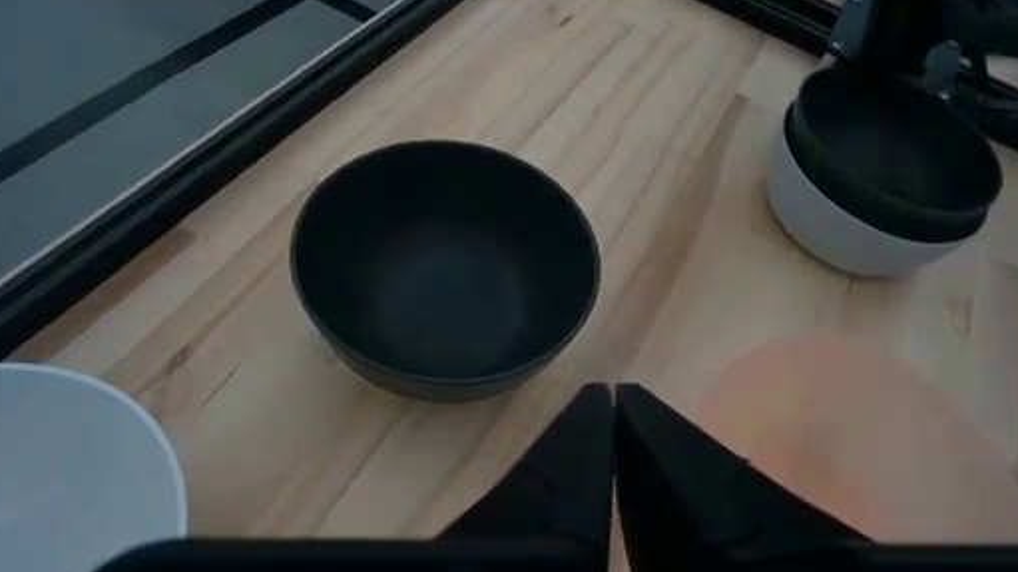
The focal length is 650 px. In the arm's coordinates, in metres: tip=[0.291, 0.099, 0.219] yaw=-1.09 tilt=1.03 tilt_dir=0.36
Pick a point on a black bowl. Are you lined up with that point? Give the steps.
Black bowl: at (447, 252)
Going straight down, the gripper lands: below the image
Offset right in the image ≈ -0.045 m
Offset up in the image ≈ 0.207 m
Image right, in the arm's axes = (cos(yaw), sin(yaw)) = (cos(-1.09), sin(-1.09)) = (0.462, -0.887)
Image up, in the arm's axes = (-sin(yaw), cos(yaw)) = (0.887, 0.462)
Move = offset right · image right + offset up · image up = -0.045 · (0.462, -0.887) + 0.207 · (0.887, 0.462) = (0.163, 0.136) m
Goal = tip + move = (0.291, 0.099) + (0.163, 0.136) = (0.454, 0.235) m
Distance to move = √(0.163² + 0.136²) = 0.212 m
Lined up (within 0.02 m)? 0.212 ≥ 0.02, so no
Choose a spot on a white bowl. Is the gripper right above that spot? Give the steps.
White bowl: at (871, 254)
Going straight down, the gripper lands: below the image
Offset right in the image ≈ 0.240 m
Offset up in the image ≈ 0.252 m
Image right, in the arm's axes = (cos(yaw), sin(yaw)) = (cos(-1.09), sin(-1.09)) = (0.462, -0.887)
Image up, in the arm's axes = (-sin(yaw), cos(yaw)) = (0.887, 0.462)
Move = offset right · image right + offset up · image up = 0.240 · (0.462, -0.887) + 0.252 · (0.887, 0.462) = (0.334, -0.096) m
Goal = tip + move = (0.291, 0.099) + (0.334, -0.096) = (0.625, 0.003) m
Distance to move = √(0.334² + (-0.096)²) = 0.348 m
Lined up (within 0.02 m)? 0.348 ≥ 0.02, so no
